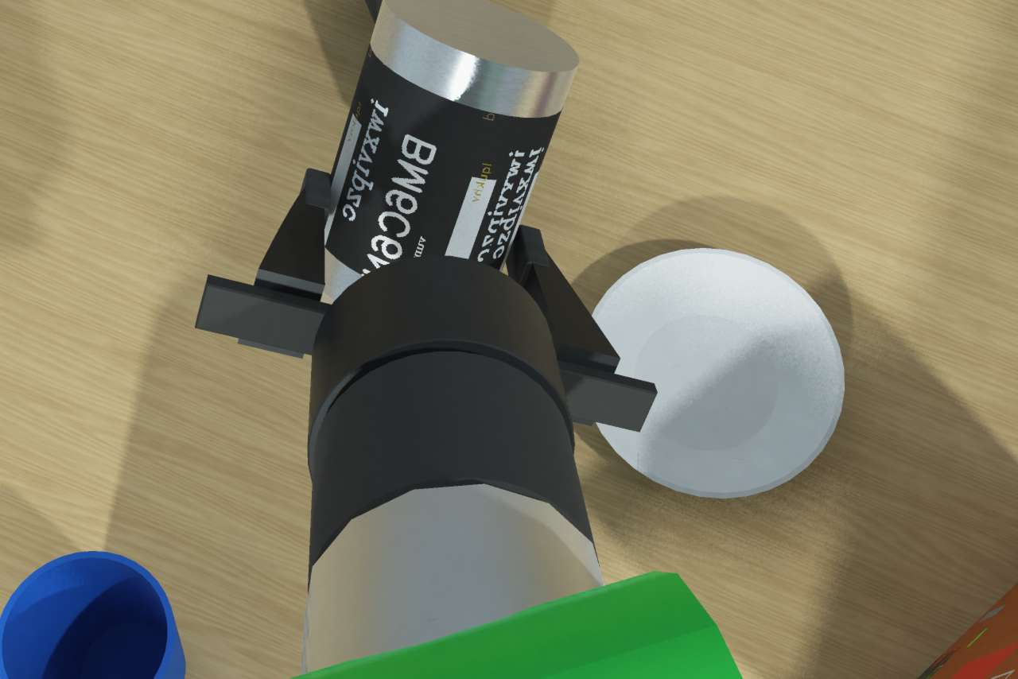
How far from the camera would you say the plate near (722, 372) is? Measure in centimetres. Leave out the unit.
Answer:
76.2
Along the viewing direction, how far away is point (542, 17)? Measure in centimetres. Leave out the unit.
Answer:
84.3
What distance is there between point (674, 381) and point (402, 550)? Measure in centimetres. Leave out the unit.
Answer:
50.4
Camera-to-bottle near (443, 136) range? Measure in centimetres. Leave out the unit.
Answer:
41.8
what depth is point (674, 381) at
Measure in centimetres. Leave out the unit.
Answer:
75.9
